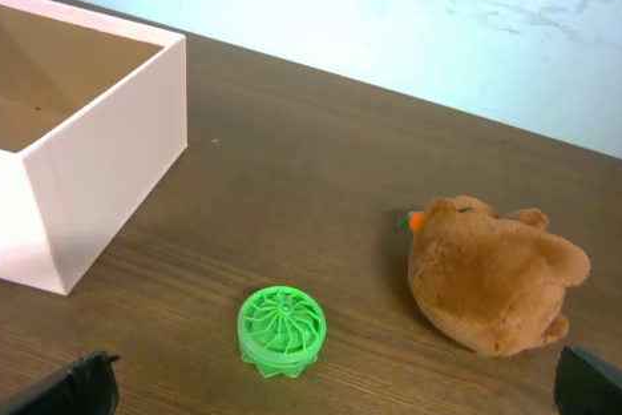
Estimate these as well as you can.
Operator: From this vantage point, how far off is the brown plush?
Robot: Approx. 25.0 cm.
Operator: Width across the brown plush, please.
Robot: Approx. 9.5 cm.
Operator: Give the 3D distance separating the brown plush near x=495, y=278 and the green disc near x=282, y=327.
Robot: Approx. 12.6 cm.
